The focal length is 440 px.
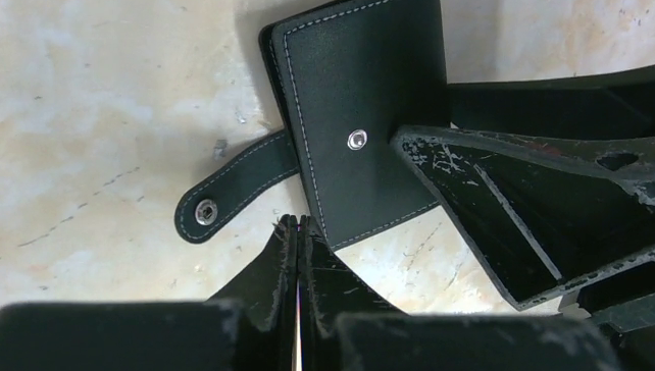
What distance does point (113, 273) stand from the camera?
0.552ft

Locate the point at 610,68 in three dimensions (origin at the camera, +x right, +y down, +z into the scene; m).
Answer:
(0.168, -0.070, 0.269)

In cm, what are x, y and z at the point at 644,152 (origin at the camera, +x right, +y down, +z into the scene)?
(8.6, -0.9, 12.5)

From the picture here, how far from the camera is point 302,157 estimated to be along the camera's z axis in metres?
0.176

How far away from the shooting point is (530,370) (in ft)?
0.106

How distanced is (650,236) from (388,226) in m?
0.106

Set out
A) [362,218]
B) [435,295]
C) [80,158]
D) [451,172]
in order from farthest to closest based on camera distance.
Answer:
[435,295] → [362,218] → [451,172] → [80,158]

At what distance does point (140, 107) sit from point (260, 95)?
0.045 m

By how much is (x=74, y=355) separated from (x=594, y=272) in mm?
151

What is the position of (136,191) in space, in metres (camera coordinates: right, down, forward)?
(-0.072, 0.002, 0.160)

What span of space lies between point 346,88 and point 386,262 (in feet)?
0.354

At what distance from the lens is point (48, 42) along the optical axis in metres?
0.129

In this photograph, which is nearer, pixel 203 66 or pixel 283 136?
pixel 203 66

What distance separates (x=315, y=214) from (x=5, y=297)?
0.397 ft

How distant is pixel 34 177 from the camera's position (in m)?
0.141

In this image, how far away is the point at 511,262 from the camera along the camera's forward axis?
0.550 feet

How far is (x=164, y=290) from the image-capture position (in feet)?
0.599

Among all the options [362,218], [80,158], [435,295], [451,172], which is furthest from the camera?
[435,295]

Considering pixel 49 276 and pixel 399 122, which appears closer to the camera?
pixel 49 276

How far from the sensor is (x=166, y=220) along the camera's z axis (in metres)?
0.171

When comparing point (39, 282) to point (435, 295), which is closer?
point (39, 282)

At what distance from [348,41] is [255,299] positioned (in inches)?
4.44

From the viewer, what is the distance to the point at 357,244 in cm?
22.5
